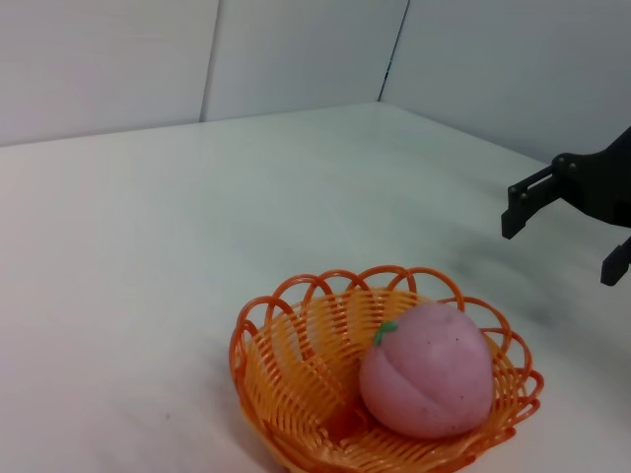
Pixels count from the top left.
the point at (582, 147) camera depth (millimetres):
728
range to the point at (209, 300) (millimetres):
326
the point at (149, 101) depth value (millimetres):
513
the point at (478, 167) ↔ the point at (569, 454) distance (millimetres):
430
camera depth of the point at (478, 167) (millimetres):
670
distance camera to the point at (569, 454) (millimetres):
285
